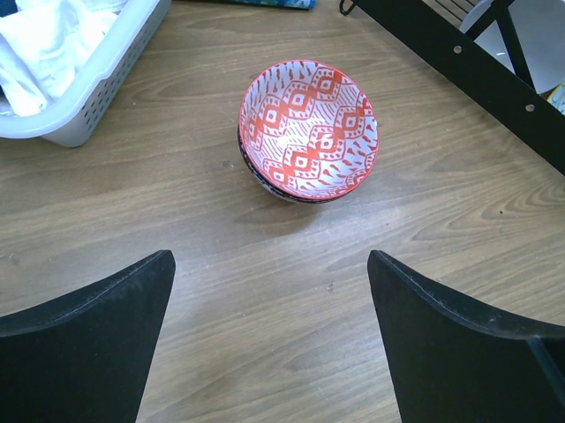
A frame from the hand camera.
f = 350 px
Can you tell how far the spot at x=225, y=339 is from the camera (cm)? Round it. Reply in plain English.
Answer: The depth is 29 centimeters.
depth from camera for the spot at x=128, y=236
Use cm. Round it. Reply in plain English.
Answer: The depth is 30 centimeters.
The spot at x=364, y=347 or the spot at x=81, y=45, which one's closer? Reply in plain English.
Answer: The spot at x=81, y=45 is in front.
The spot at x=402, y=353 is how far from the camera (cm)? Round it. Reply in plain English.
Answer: Estimated at 11 centimeters.
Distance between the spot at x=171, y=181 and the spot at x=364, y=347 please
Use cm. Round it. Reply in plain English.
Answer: ~23 centimeters
